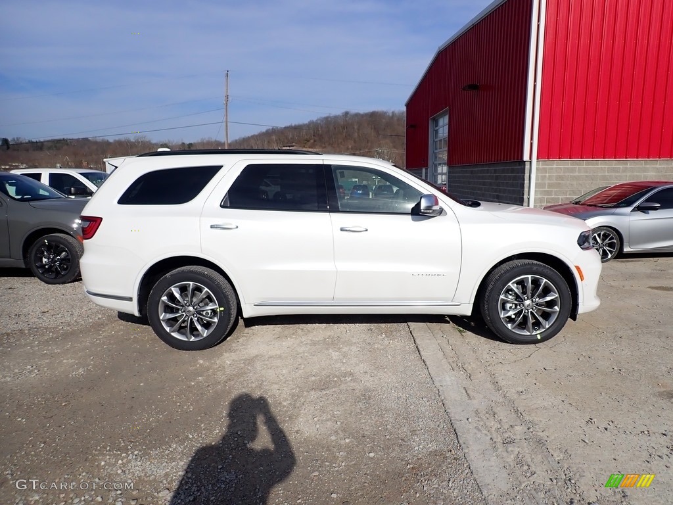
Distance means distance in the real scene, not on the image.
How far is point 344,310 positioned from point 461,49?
1421cm

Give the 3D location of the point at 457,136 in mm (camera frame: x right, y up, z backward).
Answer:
(4266, 4103, -16312)

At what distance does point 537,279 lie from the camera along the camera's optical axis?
4.31m

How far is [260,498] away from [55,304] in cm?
488

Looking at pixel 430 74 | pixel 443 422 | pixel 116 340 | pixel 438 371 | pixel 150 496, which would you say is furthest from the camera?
pixel 430 74

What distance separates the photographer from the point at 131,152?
40.4m

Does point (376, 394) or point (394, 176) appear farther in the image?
point (394, 176)

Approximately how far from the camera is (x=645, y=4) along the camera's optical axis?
1041cm

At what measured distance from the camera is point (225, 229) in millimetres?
4211

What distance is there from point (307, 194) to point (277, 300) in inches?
41.0

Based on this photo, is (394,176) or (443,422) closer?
(443,422)

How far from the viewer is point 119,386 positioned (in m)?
3.72

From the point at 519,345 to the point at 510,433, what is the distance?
1.57 meters

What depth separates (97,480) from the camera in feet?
8.54

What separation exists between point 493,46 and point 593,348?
36.6 feet

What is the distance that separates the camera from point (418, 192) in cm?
435

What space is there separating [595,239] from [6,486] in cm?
846

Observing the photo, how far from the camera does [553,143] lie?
35.9ft

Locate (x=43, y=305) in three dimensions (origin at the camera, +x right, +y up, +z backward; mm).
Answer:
(-3803, -686, -5977)

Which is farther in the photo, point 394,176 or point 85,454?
point 394,176

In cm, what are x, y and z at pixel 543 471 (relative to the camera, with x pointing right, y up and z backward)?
(117, -124, -261)

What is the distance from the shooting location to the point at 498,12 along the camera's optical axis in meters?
12.6

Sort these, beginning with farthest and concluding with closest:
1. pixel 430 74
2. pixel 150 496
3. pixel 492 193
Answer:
1. pixel 430 74
2. pixel 492 193
3. pixel 150 496
